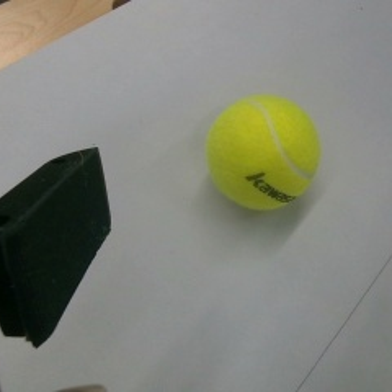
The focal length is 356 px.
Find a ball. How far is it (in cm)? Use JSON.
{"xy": [263, 152], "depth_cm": 17.9}
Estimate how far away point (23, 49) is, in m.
0.310
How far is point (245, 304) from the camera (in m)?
0.199
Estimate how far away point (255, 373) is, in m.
0.183
